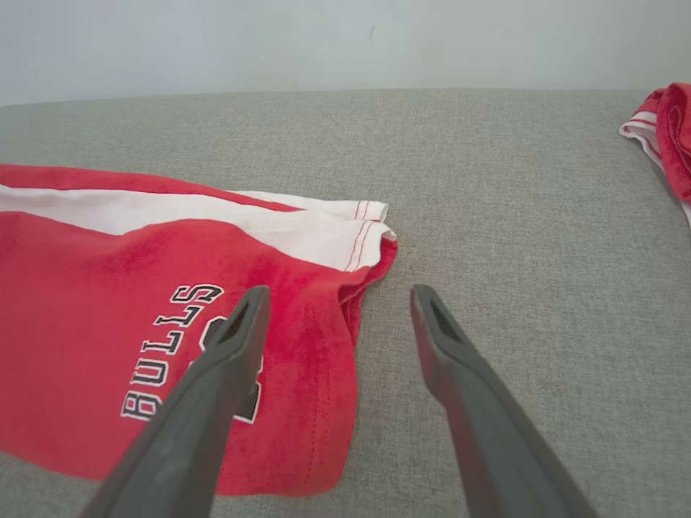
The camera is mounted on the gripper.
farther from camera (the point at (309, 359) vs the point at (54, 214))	point at (54, 214)
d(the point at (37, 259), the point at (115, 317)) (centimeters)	7.3
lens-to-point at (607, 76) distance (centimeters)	41.1
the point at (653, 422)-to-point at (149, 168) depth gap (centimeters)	13.7
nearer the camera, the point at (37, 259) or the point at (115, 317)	point at (115, 317)
